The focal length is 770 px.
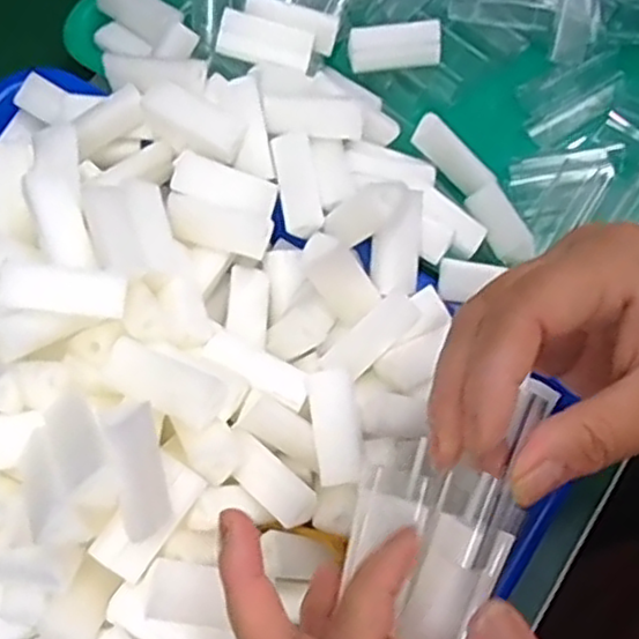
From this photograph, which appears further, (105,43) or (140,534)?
(105,43)

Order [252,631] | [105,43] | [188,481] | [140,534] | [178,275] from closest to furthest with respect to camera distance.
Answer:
[252,631] → [140,534] → [188,481] → [178,275] → [105,43]

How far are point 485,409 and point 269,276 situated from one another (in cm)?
16.4

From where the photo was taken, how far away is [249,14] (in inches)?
15.06

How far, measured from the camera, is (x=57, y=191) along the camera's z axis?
0.310 meters

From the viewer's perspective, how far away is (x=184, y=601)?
262 millimetres

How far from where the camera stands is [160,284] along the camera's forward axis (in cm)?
31.9

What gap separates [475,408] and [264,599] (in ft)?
0.263

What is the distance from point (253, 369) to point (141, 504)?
0.082 m

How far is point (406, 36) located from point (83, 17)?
6.53 inches

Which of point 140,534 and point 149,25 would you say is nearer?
point 140,534

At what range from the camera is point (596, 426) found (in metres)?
0.219

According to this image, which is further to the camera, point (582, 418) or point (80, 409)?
point (80, 409)

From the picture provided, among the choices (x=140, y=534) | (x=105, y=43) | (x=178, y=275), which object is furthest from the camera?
(x=105, y=43)

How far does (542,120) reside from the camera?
42.3 centimetres

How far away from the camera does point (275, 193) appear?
35.2 cm

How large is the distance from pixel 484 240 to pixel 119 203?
168 mm

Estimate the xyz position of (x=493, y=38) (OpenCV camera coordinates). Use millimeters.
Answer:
(93, -149, 438)

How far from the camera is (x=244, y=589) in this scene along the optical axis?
21.2 cm

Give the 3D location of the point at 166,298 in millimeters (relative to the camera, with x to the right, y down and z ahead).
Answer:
(-64, -7, 319)

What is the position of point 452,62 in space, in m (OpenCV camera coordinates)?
(0.069, -0.133, 0.425)

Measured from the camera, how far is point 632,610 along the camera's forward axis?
36.3 centimetres

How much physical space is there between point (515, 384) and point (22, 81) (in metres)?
0.305
